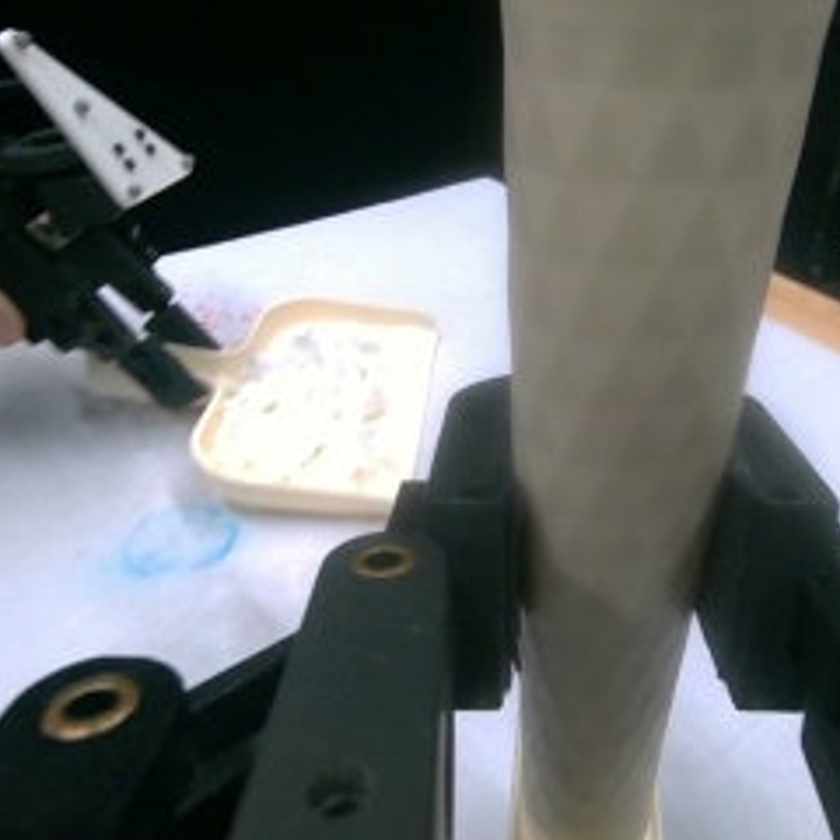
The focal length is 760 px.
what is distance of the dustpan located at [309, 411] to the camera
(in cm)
41.8cm

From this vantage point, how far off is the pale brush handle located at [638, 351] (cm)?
6.8cm

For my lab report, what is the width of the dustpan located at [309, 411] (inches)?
4.4in

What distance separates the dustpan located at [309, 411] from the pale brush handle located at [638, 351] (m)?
0.375m

